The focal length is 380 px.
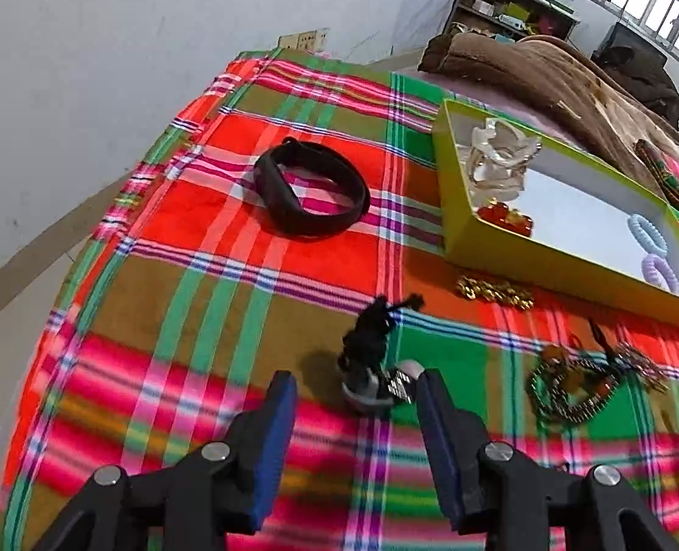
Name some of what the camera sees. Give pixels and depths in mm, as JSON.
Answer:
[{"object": "plaid cloth", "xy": [239, 304], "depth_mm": 151}]

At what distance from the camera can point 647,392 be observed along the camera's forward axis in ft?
0.542

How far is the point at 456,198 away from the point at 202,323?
142 millimetres

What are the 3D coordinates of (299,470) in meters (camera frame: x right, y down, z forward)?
(-0.014, 0.068, 0.118)

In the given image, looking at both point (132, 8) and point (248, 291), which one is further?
point (132, 8)

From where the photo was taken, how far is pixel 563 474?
6.7 centimetres

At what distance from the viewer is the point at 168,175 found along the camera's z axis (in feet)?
0.617

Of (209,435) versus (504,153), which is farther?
(504,153)

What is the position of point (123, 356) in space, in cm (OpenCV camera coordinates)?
(-8.4, 3.1, 12.5)

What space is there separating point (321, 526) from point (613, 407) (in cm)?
16.6

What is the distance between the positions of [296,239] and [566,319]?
0.158m

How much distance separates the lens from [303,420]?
0.129 m

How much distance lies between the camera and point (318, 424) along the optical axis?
0.129 m

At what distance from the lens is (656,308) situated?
0.639 feet

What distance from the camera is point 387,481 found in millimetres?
121

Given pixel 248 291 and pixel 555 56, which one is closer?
pixel 248 291

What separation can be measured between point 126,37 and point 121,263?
2.251 ft

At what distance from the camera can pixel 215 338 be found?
14.0cm
